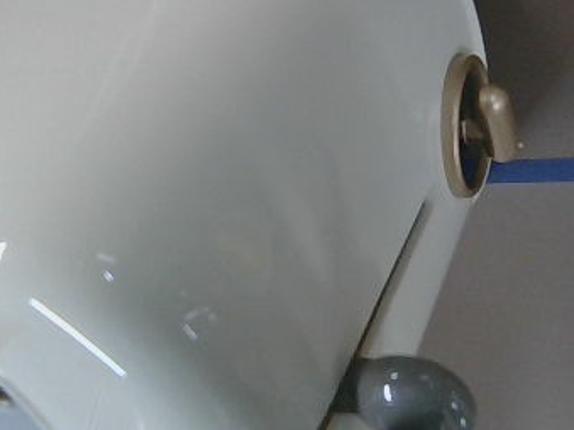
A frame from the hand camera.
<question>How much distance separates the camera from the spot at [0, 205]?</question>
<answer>5.0in</answer>
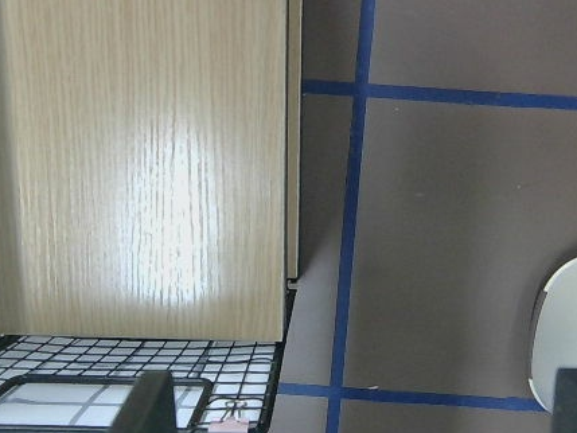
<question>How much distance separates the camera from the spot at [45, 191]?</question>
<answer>16.2in</answer>
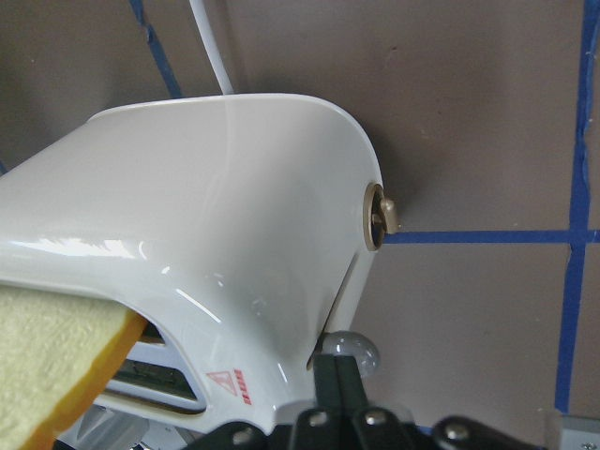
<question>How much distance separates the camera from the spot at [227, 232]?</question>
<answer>6.4in</answer>
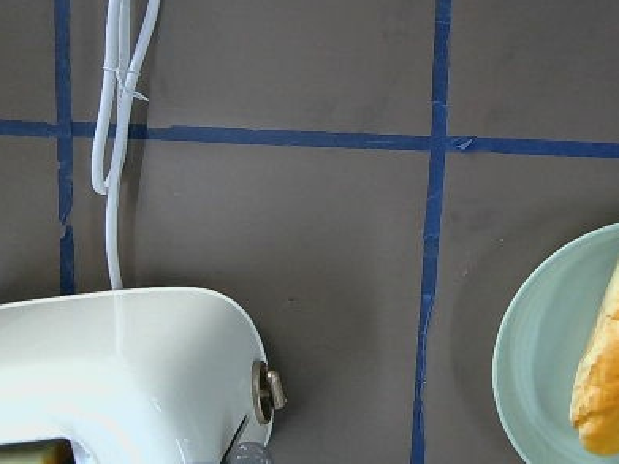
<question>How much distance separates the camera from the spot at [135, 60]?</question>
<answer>18.8in</answer>
